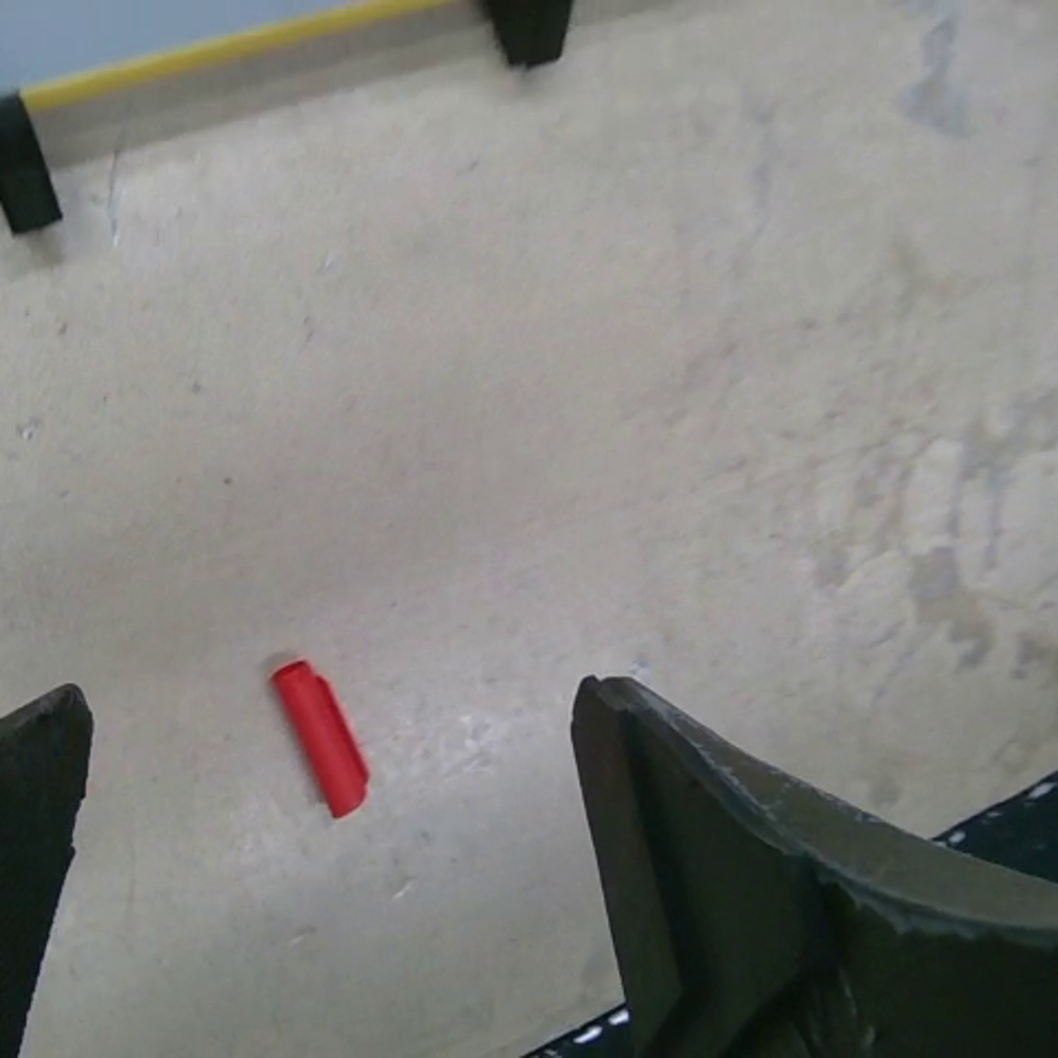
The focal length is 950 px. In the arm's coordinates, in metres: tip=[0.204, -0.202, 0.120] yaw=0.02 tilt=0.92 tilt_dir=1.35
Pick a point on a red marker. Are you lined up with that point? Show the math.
Red marker: pixel (305, 693)
Going straight down, the gripper lands at: (245, 644)
Offset right in the image: about 0.015 m
Offset up in the image: about -0.012 m
Image right, in the arm's axes = (cos(yaw), sin(yaw)) = (cos(0.02), sin(0.02)) = (1.000, 0.020)
Image up, in the arm's axes = (-sin(yaw), cos(yaw)) = (-0.020, 1.000)
Move = offset right * image right + offset up * image up = 0.015 * (1.000, 0.020) + (-0.012) * (-0.020, 1.000) = (0.015, -0.012) m
Goal = tip + move = (0.204, -0.202) + (0.015, -0.012) = (0.219, -0.214) m
Length of the move = sqrt(0.015^2 + (-0.012)^2) = 0.019 m
Lined up (within 0.02 m)? 0.019 < 0.02, so yes
